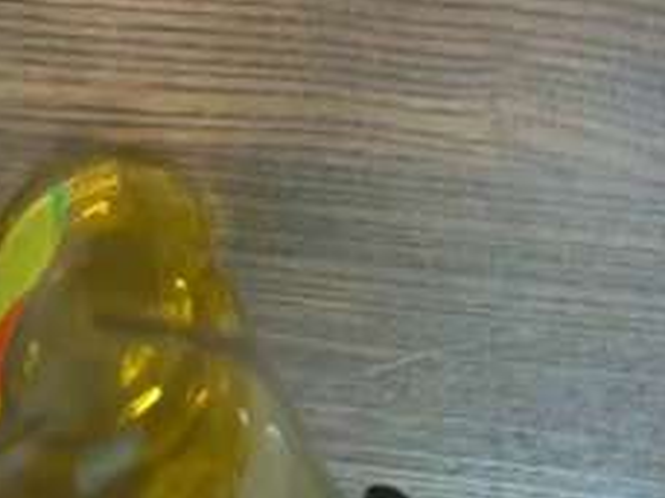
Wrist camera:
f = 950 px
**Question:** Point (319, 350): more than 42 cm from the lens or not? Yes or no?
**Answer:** No.

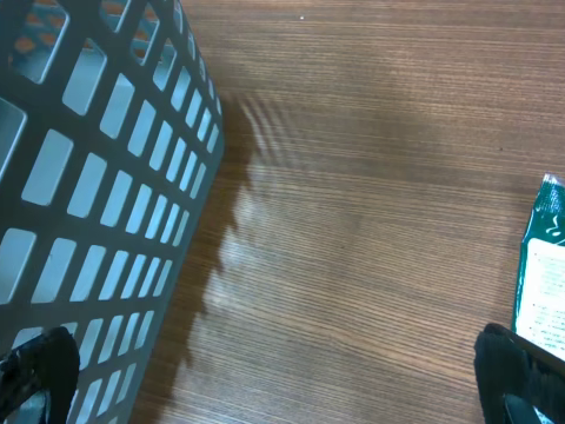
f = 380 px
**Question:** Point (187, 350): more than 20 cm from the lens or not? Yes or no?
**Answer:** Yes.

